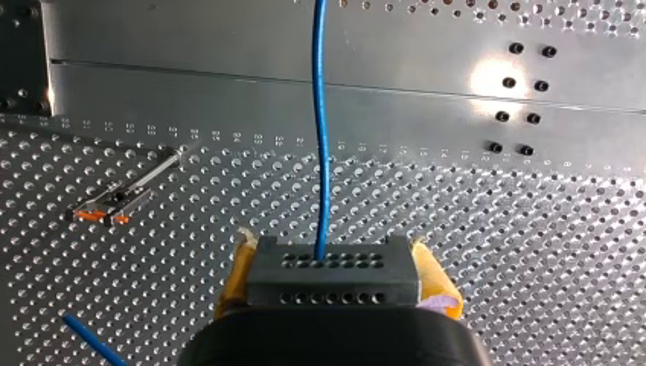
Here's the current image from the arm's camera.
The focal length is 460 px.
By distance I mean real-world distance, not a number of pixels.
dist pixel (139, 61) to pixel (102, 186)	127 mm
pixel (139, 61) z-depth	413 mm
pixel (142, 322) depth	497 mm
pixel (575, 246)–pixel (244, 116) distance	358 mm
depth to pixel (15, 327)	497 mm
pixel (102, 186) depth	449 mm
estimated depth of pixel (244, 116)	430 mm
